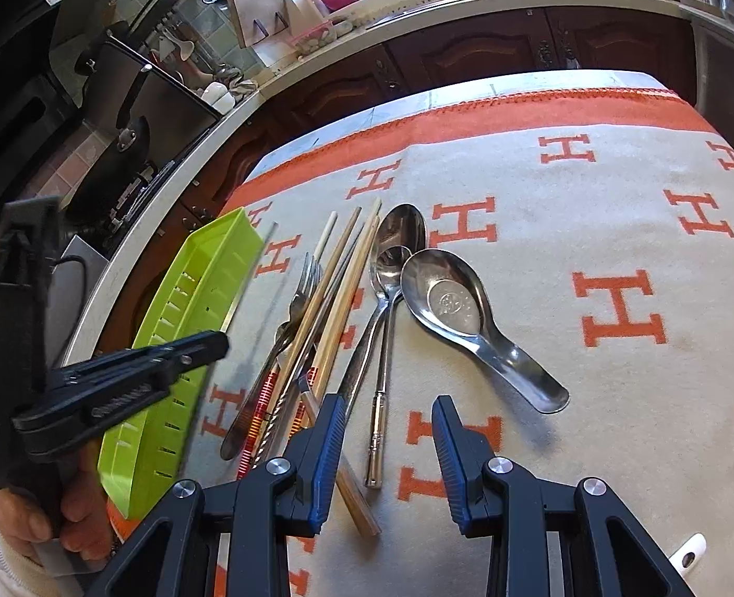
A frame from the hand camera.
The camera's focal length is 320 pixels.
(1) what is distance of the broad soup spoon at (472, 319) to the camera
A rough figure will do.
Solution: 0.16 m
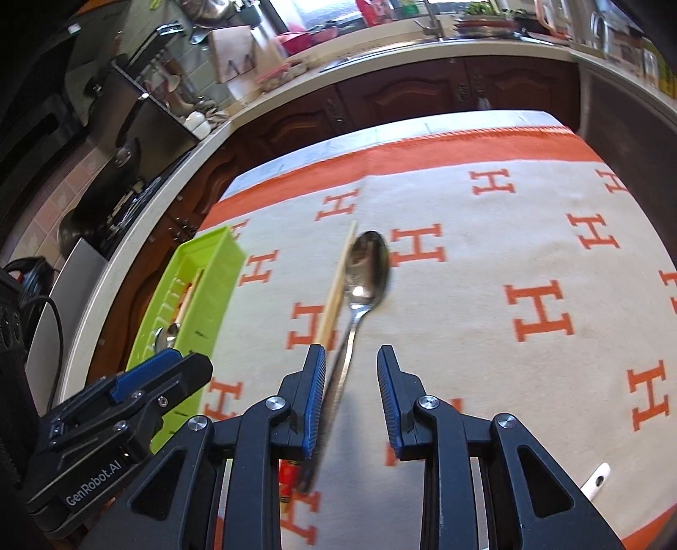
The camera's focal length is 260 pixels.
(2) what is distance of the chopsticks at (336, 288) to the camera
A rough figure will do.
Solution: 0.22 m
